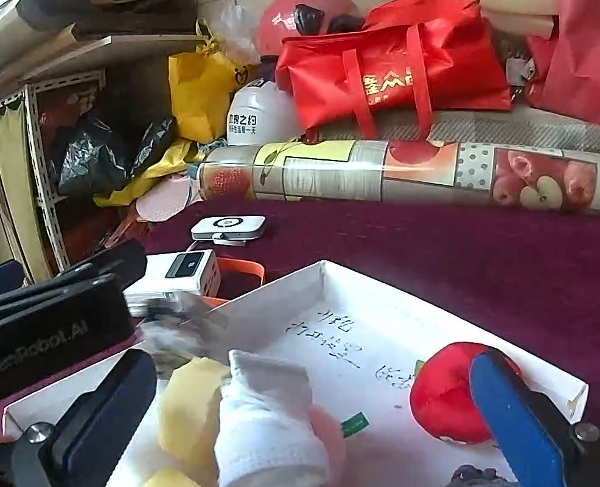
deeper of pixel [253, 378] and pixel [490, 83]	Pixel [490, 83].
larger camera distance pixel [497, 189] or pixel [415, 262]	Pixel [497, 189].
pixel [497, 189] to pixel [490, 83] dist	215 mm.
spatial distance pixel [415, 262] to pixel [448, 149]	210 mm.
dist pixel [11, 121] to pixel [210, 168]	712 mm.
depth excess of pixel [210, 168] over pixel [448, 149]	149 mm.
depth to pixel [11, 121]	789 mm.
